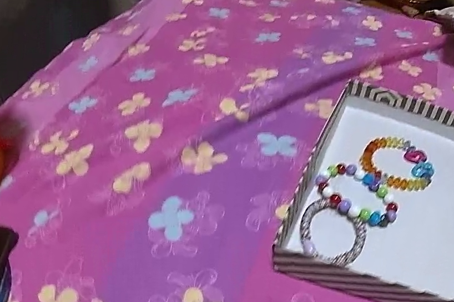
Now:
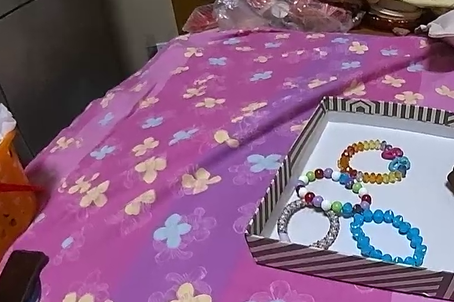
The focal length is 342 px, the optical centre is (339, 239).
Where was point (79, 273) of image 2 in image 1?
[57, 260]
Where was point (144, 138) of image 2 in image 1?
[133, 94]
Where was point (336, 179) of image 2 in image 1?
[359, 179]
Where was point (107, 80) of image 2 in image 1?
[92, 14]
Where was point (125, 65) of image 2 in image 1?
[112, 2]
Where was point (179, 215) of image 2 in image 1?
[179, 198]
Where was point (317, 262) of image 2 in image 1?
[345, 279]
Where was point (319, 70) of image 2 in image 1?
[331, 41]
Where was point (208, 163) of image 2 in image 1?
[212, 137]
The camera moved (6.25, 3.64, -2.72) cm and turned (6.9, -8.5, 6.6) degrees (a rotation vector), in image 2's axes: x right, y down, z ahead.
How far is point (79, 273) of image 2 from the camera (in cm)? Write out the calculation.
Match in image 1: (57, 260)
Lens distortion: too large to triangulate
Depth ≈ 26.8 cm
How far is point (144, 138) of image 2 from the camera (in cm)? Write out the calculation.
Match in image 1: (133, 94)
Lens distortion: too large to triangulate
Depth ≈ 42.0 cm
